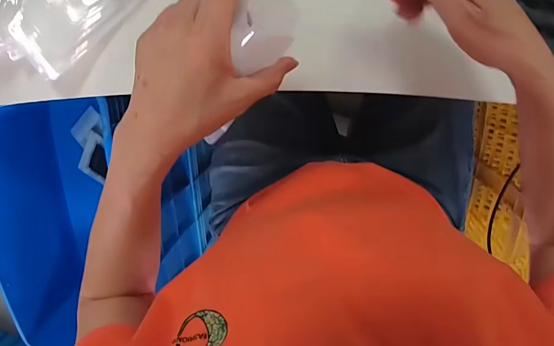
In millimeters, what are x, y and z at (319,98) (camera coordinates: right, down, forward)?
(66, -115, 568)

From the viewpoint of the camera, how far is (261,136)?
0.544 meters

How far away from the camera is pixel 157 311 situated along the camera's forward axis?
25.6cm

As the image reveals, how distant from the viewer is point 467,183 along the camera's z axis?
1.660 ft

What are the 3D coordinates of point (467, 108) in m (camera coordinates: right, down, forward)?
(0.280, -0.094, 0.489)

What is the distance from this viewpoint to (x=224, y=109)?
0.257 m

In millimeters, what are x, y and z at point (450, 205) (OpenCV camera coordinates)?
(245, 46, 484)

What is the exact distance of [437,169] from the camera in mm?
466

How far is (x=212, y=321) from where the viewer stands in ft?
0.748

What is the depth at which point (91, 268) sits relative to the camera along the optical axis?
32.2 centimetres

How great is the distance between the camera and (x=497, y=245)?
704 millimetres

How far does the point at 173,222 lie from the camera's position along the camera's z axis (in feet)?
2.542
